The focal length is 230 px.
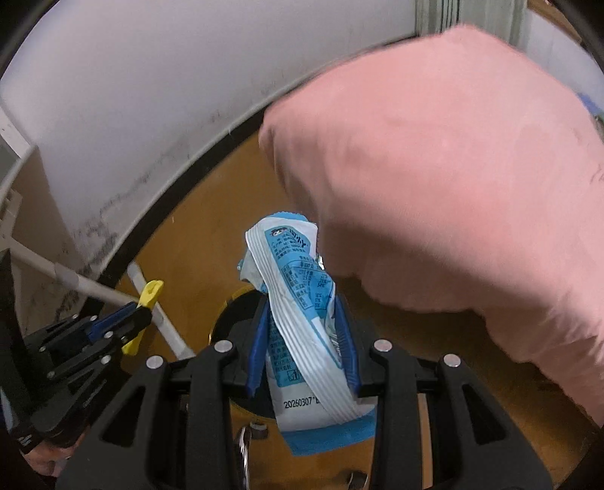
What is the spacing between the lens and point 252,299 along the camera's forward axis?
411 mm

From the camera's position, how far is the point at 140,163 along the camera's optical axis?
617mm

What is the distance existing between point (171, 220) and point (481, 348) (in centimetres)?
115.8

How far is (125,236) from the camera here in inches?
27.51

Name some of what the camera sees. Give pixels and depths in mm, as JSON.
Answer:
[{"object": "tube", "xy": [147, 301], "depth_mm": 159}]

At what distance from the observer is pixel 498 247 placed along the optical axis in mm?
183

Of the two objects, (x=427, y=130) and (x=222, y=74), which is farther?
(x=222, y=74)

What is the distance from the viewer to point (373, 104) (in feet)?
0.975

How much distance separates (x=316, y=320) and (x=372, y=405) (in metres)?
0.046

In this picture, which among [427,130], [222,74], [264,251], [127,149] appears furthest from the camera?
[222,74]

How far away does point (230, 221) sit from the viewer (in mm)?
761

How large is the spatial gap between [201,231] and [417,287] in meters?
0.714

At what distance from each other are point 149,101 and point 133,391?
2.682ft

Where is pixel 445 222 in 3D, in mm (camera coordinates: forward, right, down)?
(212, 151, -26)

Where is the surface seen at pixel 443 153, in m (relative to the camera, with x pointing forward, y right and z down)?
(0.244, 0.183, -0.121)

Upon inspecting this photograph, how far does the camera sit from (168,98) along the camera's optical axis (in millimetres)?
557

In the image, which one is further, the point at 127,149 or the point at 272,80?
the point at 272,80

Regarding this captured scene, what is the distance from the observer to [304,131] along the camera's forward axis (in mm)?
306
